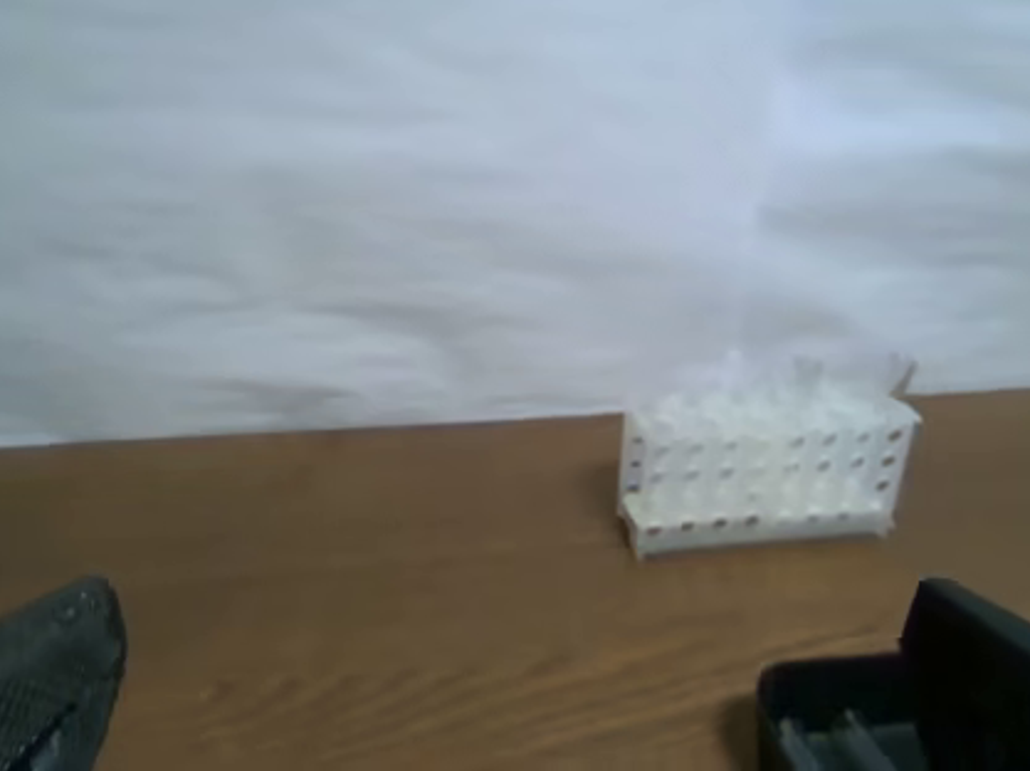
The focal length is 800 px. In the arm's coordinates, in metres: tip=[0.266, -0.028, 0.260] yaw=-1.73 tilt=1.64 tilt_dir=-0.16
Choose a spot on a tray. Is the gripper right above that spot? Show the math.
Tray: at (806, 690)
Where the gripper would land: below the image
Gap right in the image ~ 0.137 m
Gap up in the image ~ 0.209 m
Image right, in the arm's axes = (cos(yaw), sin(yaw)) = (cos(-1.73), sin(-1.73)) = (-0.159, -0.987)
Image up, in the arm's axes = (-sin(yaw), cos(yaw)) = (0.987, -0.159)
Move = gap right * image right + gap up * image up = 0.137 * (-0.159, -0.987) + 0.209 * (0.987, -0.159) = (0.184, -0.168) m
Target = tip + move = (0.266, -0.028) + (0.184, -0.168) = (0.450, -0.196) m
Length of the move = sqrt(0.184**2 + (-0.168)**2) = 0.249 m
Lined up (within 0.02 m)? 0.249 >= 0.02, so no
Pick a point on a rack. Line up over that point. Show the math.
Rack: at (769, 475)
Where the gripper would land: below the image
Gap right in the image ~ 0.157 m
Gap up in the image ~ 0.360 m
Image right, in the arm's axes = (cos(yaw), sin(yaw)) = (cos(-1.73), sin(-1.73)) = (-0.159, -0.987)
Image up, in the arm's axes = (-sin(yaw), cos(yaw)) = (0.987, -0.159)
Move = gap right * image right + gap up * image up = 0.157 * (-0.159, -0.987) + 0.360 * (0.987, -0.159) = (0.330, -0.212) m
Target = tip + move = (0.266, -0.028) + (0.330, -0.212) = (0.596, -0.240) m
Length of the move = sqrt(0.330**2 + (-0.212)**2) = 0.392 m
Lined up before the move (within 0.02 m)? 0.392 >= 0.02, so no
